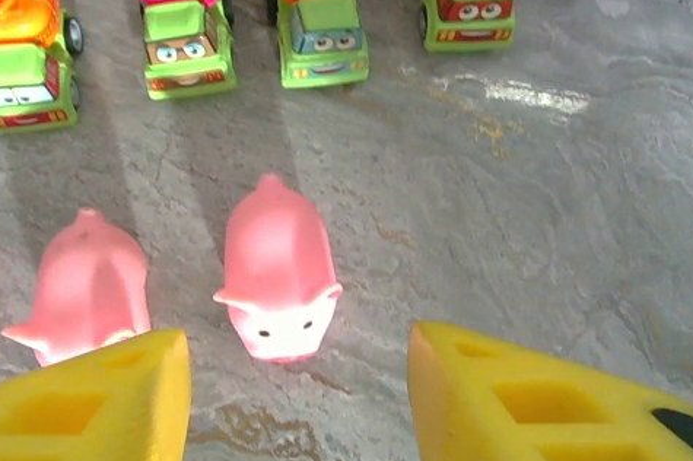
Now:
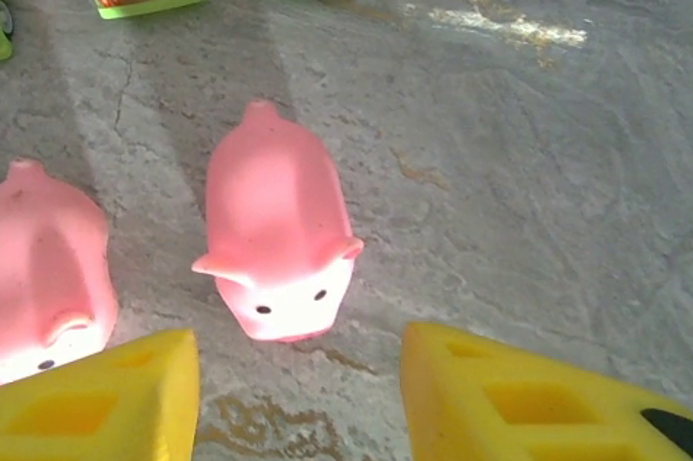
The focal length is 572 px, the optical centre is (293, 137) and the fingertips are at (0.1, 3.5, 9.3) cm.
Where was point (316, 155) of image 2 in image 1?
[311, 216]
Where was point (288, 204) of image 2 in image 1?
[287, 253]
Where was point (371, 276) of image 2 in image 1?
[350, 315]
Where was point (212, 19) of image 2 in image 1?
[236, 103]
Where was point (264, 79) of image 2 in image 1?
[275, 153]
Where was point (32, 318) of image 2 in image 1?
[90, 331]
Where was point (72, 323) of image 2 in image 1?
[118, 336]
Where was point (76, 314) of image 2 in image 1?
[122, 330]
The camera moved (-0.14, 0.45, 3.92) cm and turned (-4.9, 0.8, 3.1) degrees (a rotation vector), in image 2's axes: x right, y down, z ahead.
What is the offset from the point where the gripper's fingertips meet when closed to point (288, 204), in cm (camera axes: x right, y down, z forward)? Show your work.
In image 1: (287, 253)
Lens distortion: small
Without the rotation = (287, 253) rotated by (4.9, -0.8, -3.1) degrees = (284, 203)
Disparity in x = 284 - 288 = -4 px, too small to triangulate
Depth by eye ≈ 11.3 cm
Right of the camera = (x - centre x) × depth / focal length = (288 - 293) × 11.3 / 572 = -0.1 cm
Down from the camera = (y - centre y) × depth / focal length = (204 - 137) × 11.3 / 572 = 1.3 cm
Offset = (right, down, depth) - fingertips = (-0.1, 1.3, 11.3) - (0.1, 3.5, 9.3) = (-0.2, -2.2, 2.0) cm
If I closed now, would that point be between the fingertips? no
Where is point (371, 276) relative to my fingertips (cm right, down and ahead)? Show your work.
In image 1: (350, 315)
Lens distortion: small
Without the rotation = (350, 315) rotated by (4.9, -0.8, -3.1) degrees = (349, 259)
Disparity in x = 349 - 371 = -22 px
Pixels from centre = 349 - 293 = 56 px
Depth = (focal length × move right - pixels from centre × move ahead) / disparity = (572 × (-0.14) - 56 × 3.92) / (-22) = (-80.08 - 219.52) / (-22) = -299.6 / (-22) = 13.6 cm
Right of the camera = (x - centre x) × depth / focal length = (371 - 293) × 13.6 / 572 = 1.9 cm
Down from the camera = (y - centre y) × depth / focal length = (276 - 137) × 13.6 / 572 = 3.3 cm
Offset = (right, down, depth) - fingertips = (1.9, 3.3, 13.6) - (0.1, 3.5, 9.3) = (1.8, -0.2, 4.3) cm
If I closed now, would that point be between the fingertips? no
